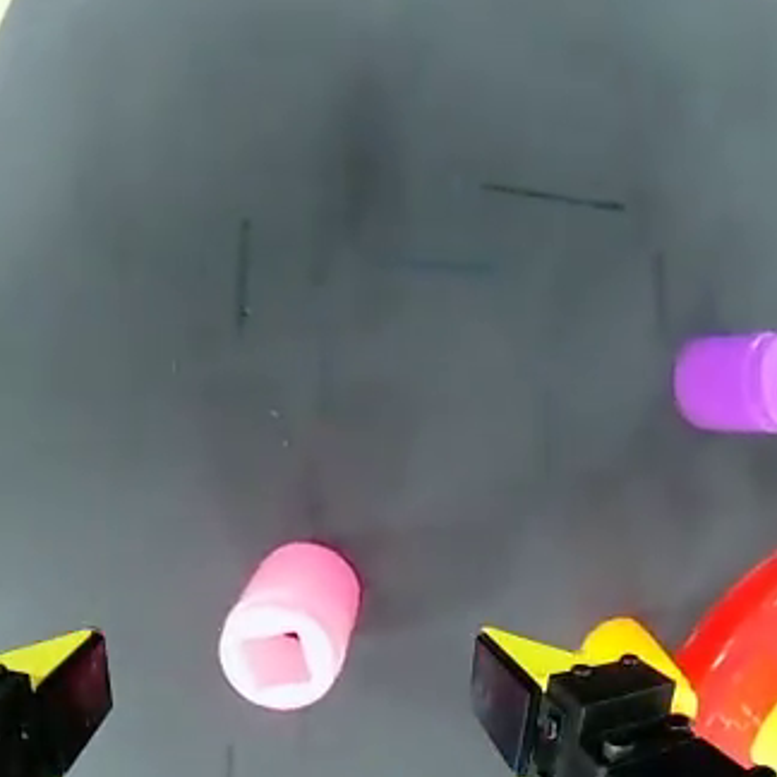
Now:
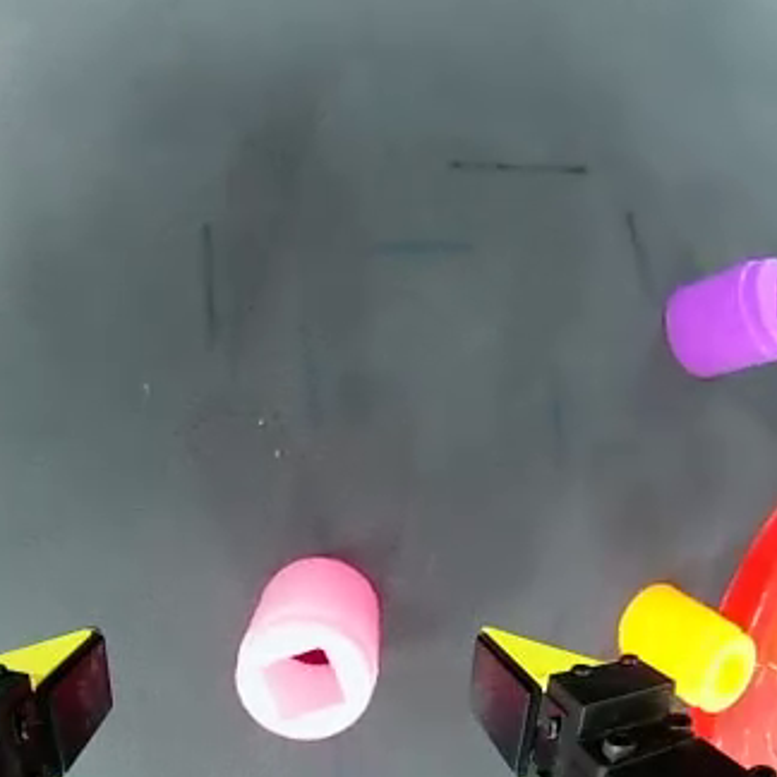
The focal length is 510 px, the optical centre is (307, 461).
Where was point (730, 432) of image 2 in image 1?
[720, 484]
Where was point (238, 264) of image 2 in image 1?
[269, 260]
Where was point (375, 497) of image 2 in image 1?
[369, 496]
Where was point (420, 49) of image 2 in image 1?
[474, 61]
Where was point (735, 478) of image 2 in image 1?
[717, 529]
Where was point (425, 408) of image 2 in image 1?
[427, 421]
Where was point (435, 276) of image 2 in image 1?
[454, 296]
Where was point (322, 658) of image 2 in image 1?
[295, 639]
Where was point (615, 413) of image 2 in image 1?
[608, 450]
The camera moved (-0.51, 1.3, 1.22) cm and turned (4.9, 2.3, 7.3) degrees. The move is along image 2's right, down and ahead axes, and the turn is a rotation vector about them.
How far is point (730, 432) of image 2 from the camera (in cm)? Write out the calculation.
Same point in image 1: (720, 484)
Lens distortion: too large to triangulate
Depth by eye ≈ 14.4 cm
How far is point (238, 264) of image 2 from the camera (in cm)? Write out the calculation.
Same point in image 1: (269, 260)
Lens distortion: too large to triangulate
Depth by eye ≈ 16.3 cm
